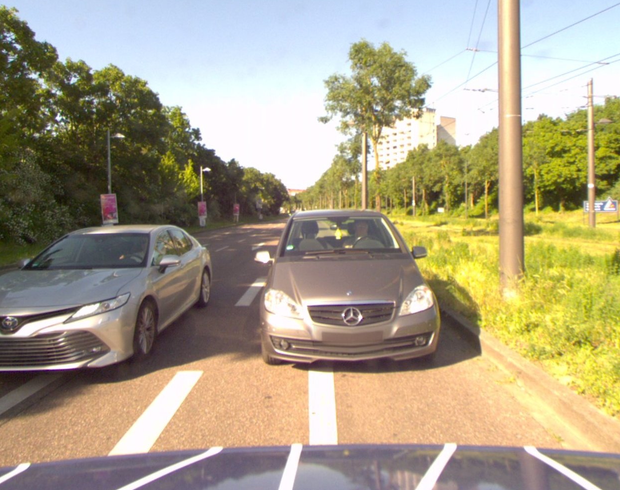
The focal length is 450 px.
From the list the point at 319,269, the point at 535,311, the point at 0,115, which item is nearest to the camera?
the point at 319,269

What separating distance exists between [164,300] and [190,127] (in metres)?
53.3

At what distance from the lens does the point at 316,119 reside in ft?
67.3

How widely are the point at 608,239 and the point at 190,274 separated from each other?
18190 millimetres

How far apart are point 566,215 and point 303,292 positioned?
5286cm

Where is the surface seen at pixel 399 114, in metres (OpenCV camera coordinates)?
(3.32, -4.96, 17.01)

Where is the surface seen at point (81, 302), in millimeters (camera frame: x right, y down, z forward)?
(-2262, 564, 4453)

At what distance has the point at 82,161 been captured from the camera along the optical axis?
96.2ft

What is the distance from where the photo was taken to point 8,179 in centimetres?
1854

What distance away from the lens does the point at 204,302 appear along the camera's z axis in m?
7.74

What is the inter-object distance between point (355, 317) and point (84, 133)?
112 ft

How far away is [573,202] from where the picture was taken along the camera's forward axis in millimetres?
50661

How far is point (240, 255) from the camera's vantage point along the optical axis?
1792 centimetres

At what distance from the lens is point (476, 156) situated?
125 feet

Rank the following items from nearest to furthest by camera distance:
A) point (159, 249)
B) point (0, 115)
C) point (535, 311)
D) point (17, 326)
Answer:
point (17, 326) → point (535, 311) → point (159, 249) → point (0, 115)

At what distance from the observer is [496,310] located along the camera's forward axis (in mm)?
5944

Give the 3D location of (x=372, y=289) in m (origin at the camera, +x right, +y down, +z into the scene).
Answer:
(0.60, 0.43, 4.51)

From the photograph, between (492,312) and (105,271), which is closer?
(492,312)

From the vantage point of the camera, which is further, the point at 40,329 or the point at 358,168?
the point at 358,168

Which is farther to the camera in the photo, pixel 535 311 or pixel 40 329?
pixel 535 311

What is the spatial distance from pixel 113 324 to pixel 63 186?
26.9m

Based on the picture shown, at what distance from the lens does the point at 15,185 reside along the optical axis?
22.5m

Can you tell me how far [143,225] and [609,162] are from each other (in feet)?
148
